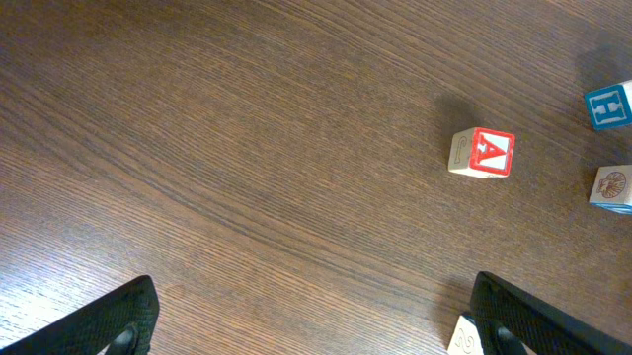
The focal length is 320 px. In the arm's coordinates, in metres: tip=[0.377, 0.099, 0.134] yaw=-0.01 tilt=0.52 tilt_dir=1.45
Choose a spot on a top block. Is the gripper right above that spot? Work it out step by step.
Top block: pixel (606, 100)
Going straight down, the gripper lands at: (303, 234)
Offset right in the picture ~ 0.229 m
Offset up in the picture ~ 0.103 m
Picture right, in the arm's axes = (cos(yaw), sin(yaw)) = (cos(-0.01), sin(-0.01)) = (1.000, -0.010)
Picture up, in the arm's axes = (-sin(yaw), cos(yaw)) = (0.010, 1.000)
Move = offset right * picture right + offset up * picture up = 0.229 * (1.000, -0.010) + 0.103 * (0.010, 1.000) = (0.230, 0.101) m
Goal = tip + move = (0.377, 0.099) + (0.230, 0.101) = (0.607, 0.200) m
Distance to move = sqrt(0.230**2 + 0.101**2) = 0.251 m
Lined up (within 0.02 m)? 0.251 >= 0.02, so no
